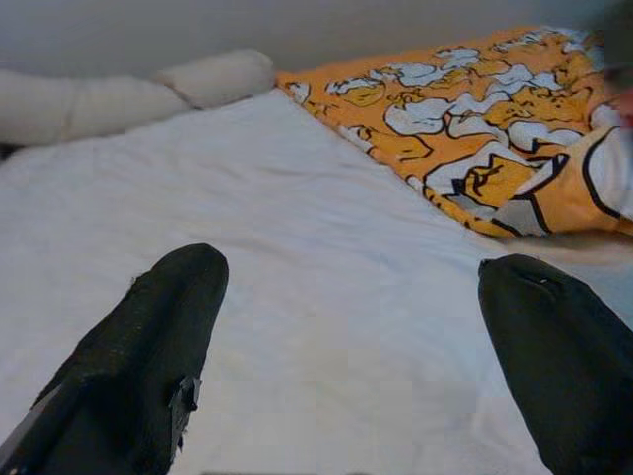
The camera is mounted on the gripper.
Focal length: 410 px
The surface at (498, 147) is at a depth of 58.5 cm.
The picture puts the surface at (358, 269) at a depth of 44.0 cm.
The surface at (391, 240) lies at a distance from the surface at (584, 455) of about 41.2 cm.
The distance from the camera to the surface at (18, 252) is 57.7 cm.
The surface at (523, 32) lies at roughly 121.2 cm from the camera.
